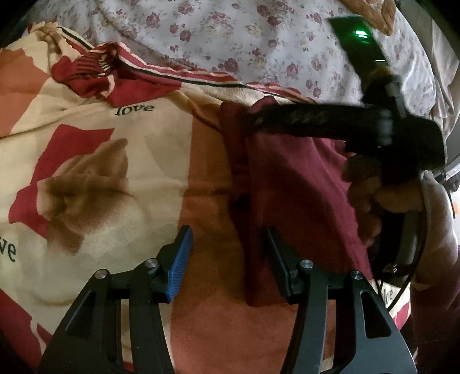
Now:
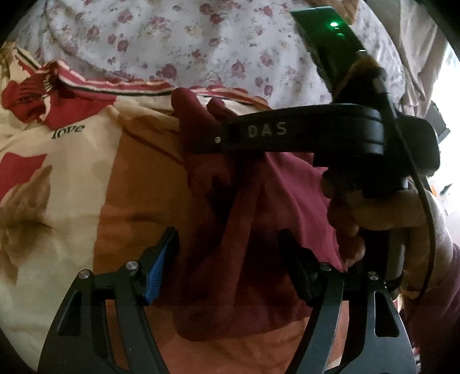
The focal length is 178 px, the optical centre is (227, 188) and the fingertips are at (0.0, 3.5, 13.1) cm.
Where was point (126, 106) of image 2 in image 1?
[193, 92]
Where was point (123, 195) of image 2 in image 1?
[204, 172]
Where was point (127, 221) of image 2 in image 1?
[210, 194]
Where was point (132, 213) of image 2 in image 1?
[213, 188]
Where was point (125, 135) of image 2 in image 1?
[196, 119]
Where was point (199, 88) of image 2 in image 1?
[257, 84]
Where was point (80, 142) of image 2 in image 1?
[152, 120]
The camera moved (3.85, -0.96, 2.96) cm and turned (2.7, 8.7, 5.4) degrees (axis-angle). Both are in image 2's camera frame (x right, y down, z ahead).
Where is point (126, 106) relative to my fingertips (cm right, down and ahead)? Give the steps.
Same point in image 1: (193, 92)
Lens distortion: too large to triangulate
Depth by eye ~ 18.8 cm
Right of the camera ~ -13.3 cm
Down from the camera ~ -10.8 cm
Offset = (right, down, depth) - fingertips = (-13.3, -10.8, 18.8) - (0.0, 3.5, 13.1) = (-13.3, -14.3, 5.7) cm
If I closed now, would that point be between the fingertips? no
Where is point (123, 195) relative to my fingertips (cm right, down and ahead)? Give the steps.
Same point in image 1: (204, 172)
Lens distortion: too large to triangulate
Depth by eye ~ 12.6 cm
Right of the camera ~ -8.4 cm
Down from the camera ~ 0.6 cm
Offset = (right, down, depth) - fingertips = (-8.4, 0.6, 12.6) - (0.0, 3.5, 13.1) = (-8.4, -2.9, -0.5) cm
If I closed now, would that point be between the fingertips? no
